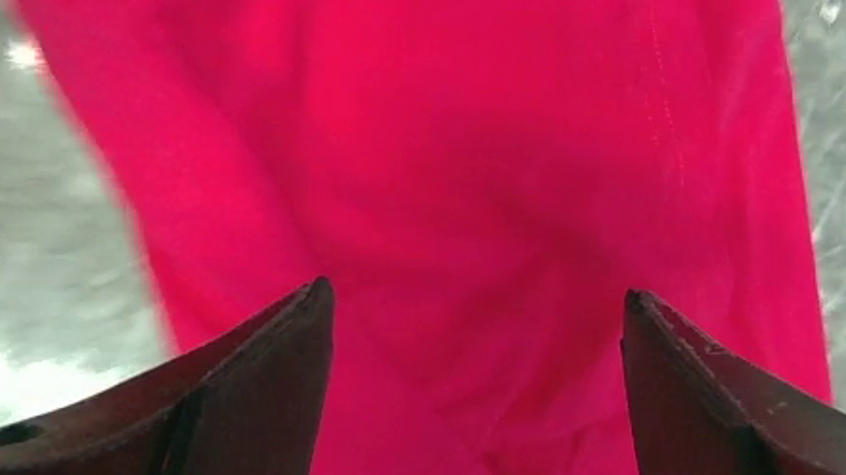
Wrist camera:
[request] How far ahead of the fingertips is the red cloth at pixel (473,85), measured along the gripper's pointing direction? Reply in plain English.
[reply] Along the gripper's pointing direction, the red cloth at pixel (473,85) lies ahead of the fingertips by 0.107m.
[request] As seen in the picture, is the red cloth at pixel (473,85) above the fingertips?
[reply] Yes.
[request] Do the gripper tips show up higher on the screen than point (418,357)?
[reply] Yes.
